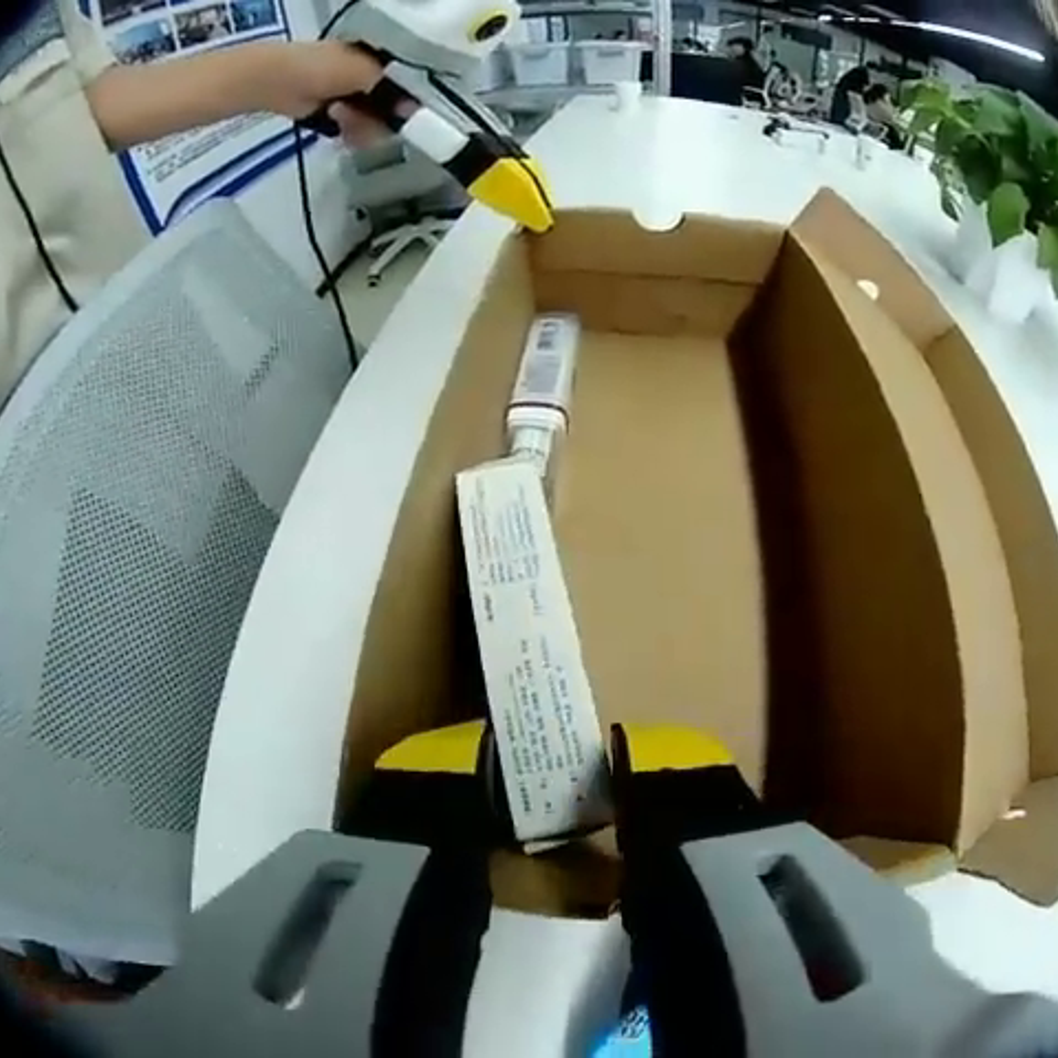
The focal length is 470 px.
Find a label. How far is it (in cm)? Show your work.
Location: (530, 644)
Opposite edges: (480, 659), (577, 639)
Size in pixels = sqrt((577 - 480)**2 + (659 - 639)**2) = 99 px
Physical size ~ 2.7 cm
Distance = focal length * physical size / size in pixels = 470 * 2.7 / 99 = 12.8 cm
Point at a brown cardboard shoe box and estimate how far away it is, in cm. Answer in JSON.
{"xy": [812, 556], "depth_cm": 17.6}
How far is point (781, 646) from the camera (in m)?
0.173
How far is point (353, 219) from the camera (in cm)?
168.8
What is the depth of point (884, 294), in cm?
21.6
